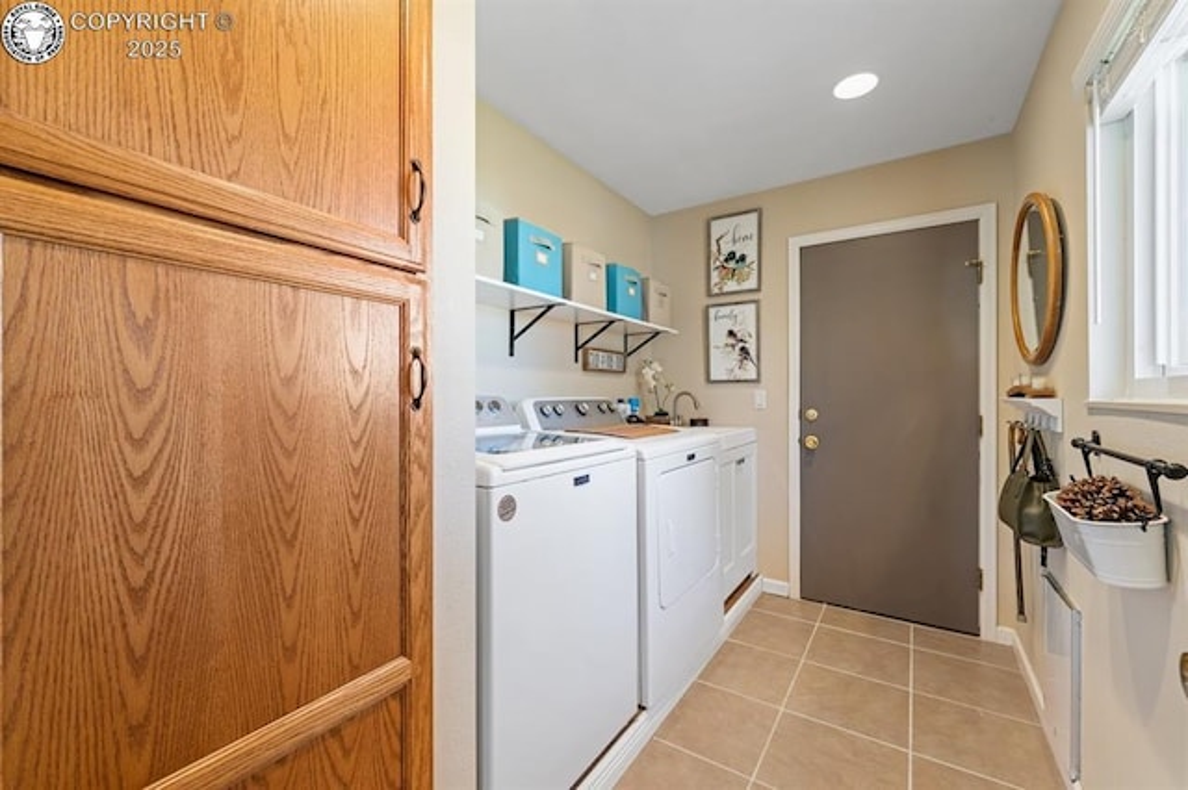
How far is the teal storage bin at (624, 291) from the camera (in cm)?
253.3
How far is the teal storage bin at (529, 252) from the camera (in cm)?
193.8
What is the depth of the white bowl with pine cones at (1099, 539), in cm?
92.1
